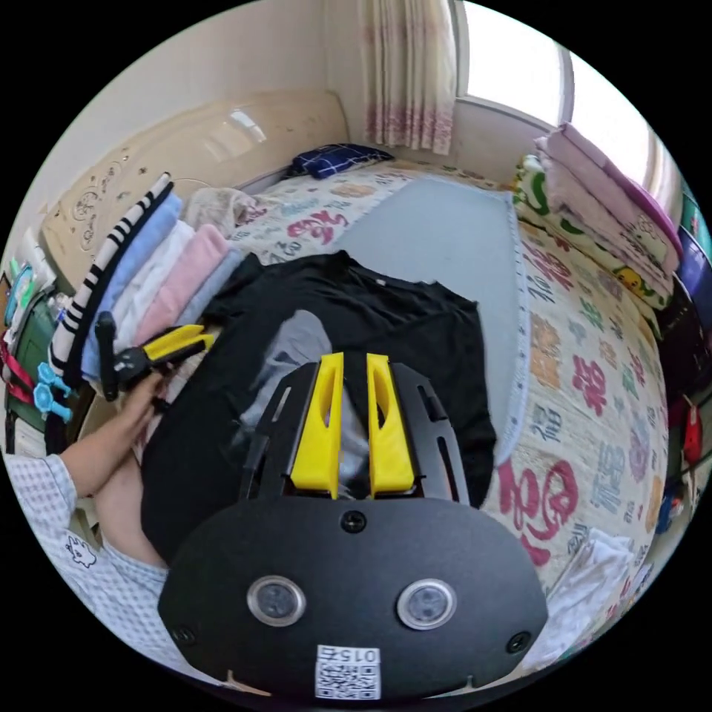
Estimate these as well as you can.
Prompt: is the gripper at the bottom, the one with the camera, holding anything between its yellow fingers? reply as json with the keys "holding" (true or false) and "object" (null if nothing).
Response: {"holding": false, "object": null}

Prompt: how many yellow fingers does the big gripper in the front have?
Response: it has two yellow fingers.

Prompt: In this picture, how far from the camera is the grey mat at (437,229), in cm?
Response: 71.9

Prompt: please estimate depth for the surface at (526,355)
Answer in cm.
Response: 45.5

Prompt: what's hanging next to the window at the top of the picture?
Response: a curtain

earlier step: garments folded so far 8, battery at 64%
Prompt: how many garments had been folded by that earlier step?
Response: 8 garments had been folded by then.

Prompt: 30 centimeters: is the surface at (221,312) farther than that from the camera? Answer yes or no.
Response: Yes.

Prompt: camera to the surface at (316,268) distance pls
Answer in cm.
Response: 60.4

